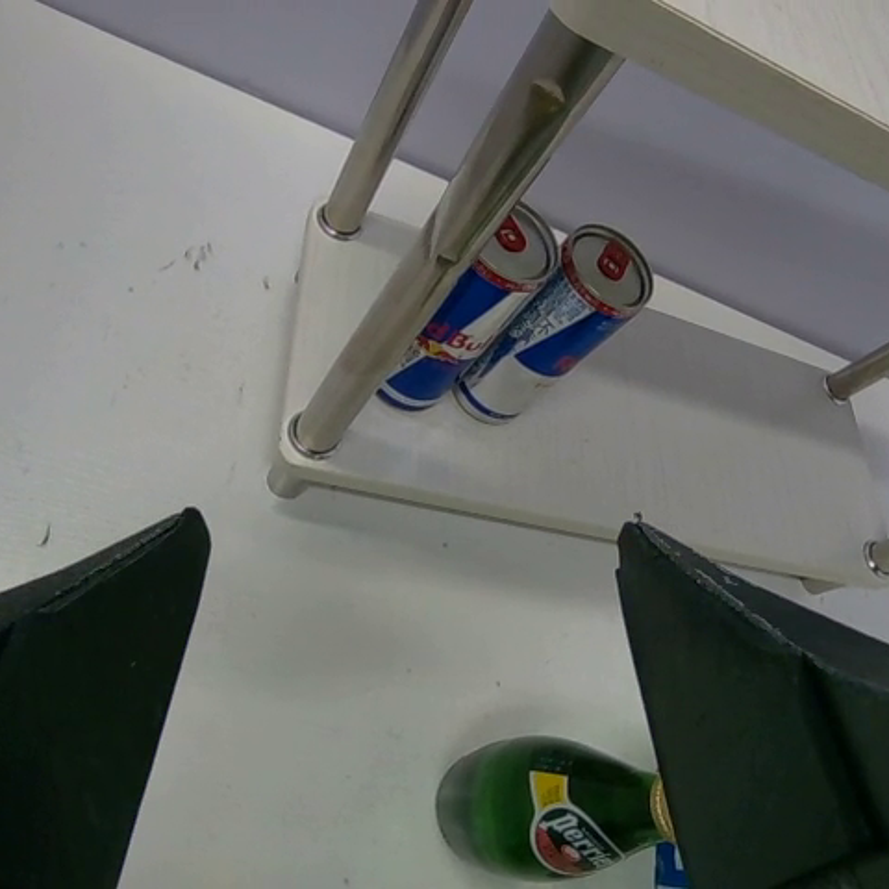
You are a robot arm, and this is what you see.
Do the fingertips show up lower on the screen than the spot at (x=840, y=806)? no
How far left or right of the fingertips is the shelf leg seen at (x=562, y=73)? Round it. 4 centimeters to the right
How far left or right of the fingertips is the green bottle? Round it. 5 centimeters to the right
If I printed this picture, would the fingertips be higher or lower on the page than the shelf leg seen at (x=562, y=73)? lower
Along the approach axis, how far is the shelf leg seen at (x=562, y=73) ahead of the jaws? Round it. 13 centimeters
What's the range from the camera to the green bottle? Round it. 34 centimeters
